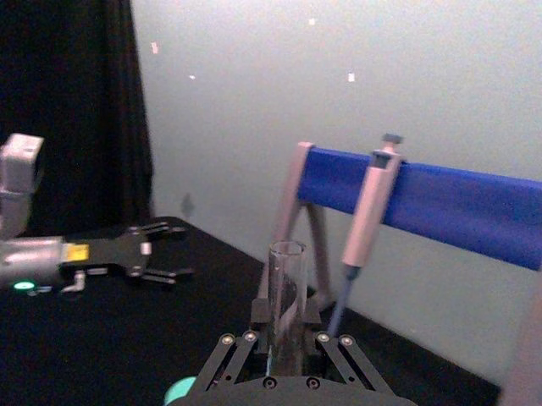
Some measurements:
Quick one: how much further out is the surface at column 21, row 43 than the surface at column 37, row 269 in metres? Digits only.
0.417
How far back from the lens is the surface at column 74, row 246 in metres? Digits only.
0.396
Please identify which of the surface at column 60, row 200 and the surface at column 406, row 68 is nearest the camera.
surface at column 406, row 68
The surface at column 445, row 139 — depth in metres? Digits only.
0.400
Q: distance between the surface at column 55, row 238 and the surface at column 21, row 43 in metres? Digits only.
0.665
